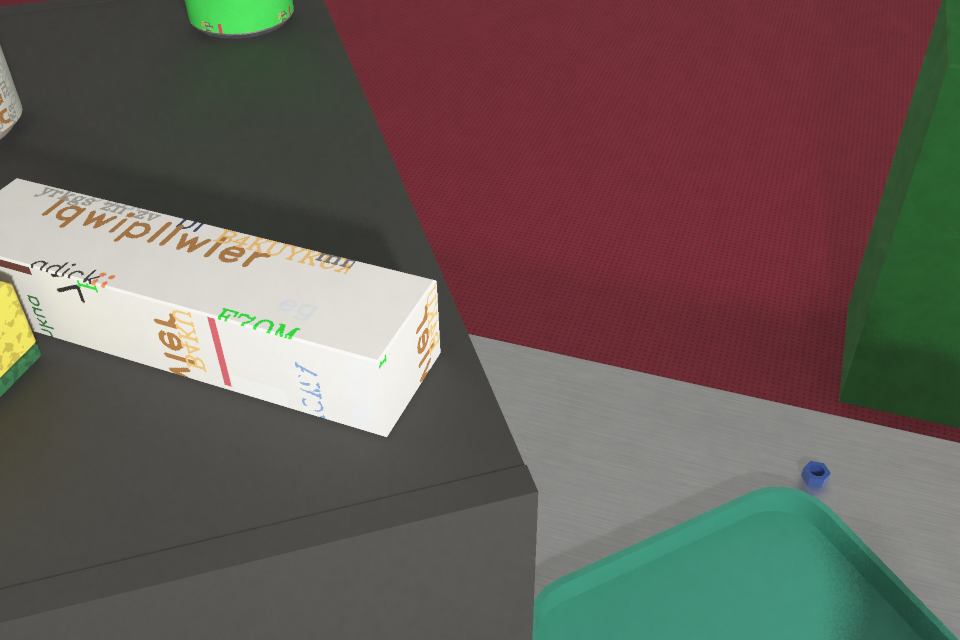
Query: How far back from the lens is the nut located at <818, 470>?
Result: That's 81.9 cm.
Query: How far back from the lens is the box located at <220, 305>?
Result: That's 34.6 cm.
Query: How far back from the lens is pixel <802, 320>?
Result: That's 219.1 cm.
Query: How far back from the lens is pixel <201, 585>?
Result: That's 30.8 cm.
